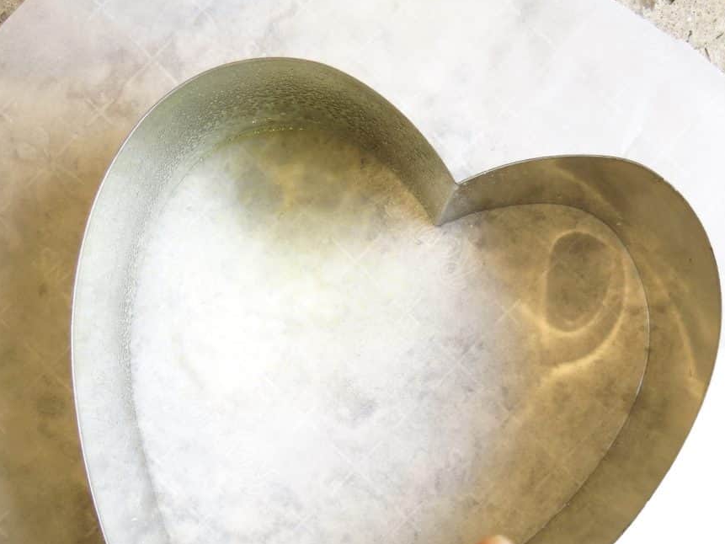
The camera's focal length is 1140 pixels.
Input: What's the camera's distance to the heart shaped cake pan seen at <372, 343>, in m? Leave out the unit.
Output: 0.390
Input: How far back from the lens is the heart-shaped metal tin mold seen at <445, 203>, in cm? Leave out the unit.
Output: 37.6
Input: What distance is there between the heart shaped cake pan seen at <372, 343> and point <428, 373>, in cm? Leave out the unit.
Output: 2.2
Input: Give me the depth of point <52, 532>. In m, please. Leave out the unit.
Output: 0.374
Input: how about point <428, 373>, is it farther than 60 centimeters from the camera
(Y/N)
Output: N.
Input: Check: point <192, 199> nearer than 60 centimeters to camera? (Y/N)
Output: Y.
